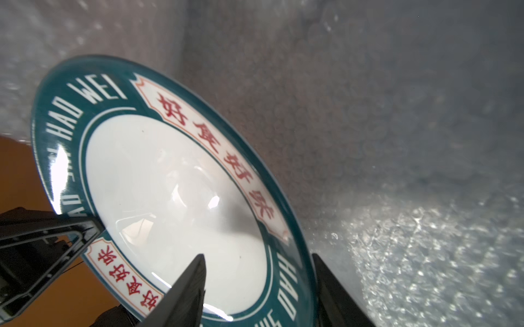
The bubble wrap sheet at (372,97): how far in front of the fingers, along the direction the hand points? (in millimetres)
44 mm.
The bubble wrap sheet at (372,97): left or right of the hand?
Right.
